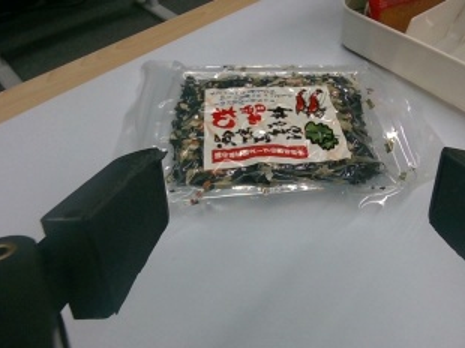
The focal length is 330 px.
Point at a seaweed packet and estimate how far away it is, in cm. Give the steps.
Pixel: (266, 131)
Opposite edges: (125, 131), (429, 138)
Span in pixels = √((429 − 125)² + (138 − 131)²) = 304 px
Real span ≈ 26.9 cm
Depth = focal length × real span ÷ span in pixels = 330 × 26.9 ÷ 304 = 29.2 cm
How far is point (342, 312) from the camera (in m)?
0.209
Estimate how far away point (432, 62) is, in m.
0.313
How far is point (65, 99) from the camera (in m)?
0.315
